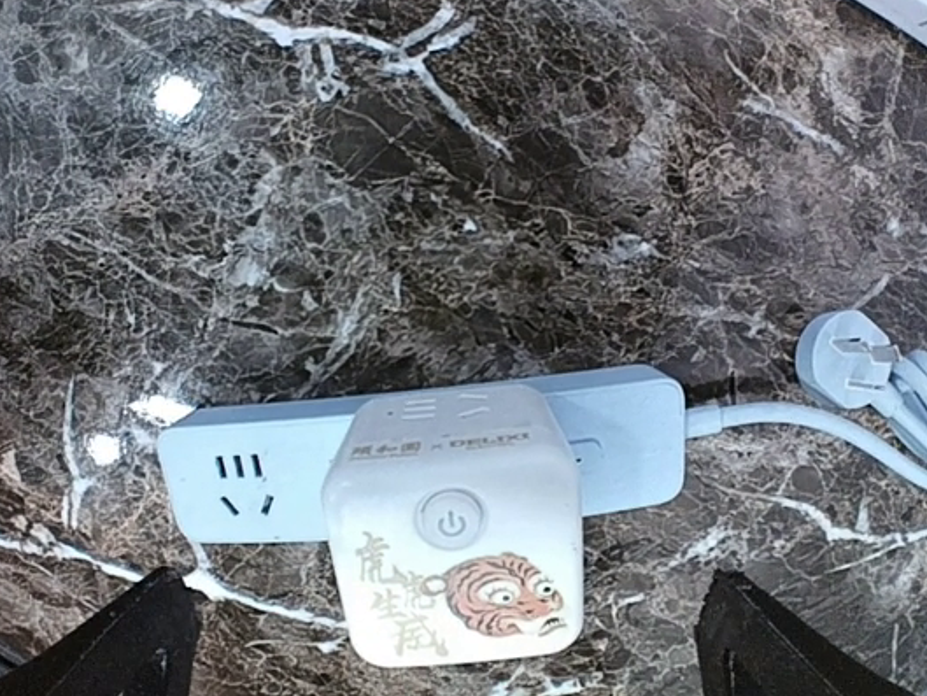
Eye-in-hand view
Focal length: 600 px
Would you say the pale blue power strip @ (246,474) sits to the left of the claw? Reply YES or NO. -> YES
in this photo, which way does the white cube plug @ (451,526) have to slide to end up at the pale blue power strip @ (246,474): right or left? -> left
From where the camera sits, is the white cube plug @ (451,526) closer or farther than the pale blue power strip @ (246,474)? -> closer
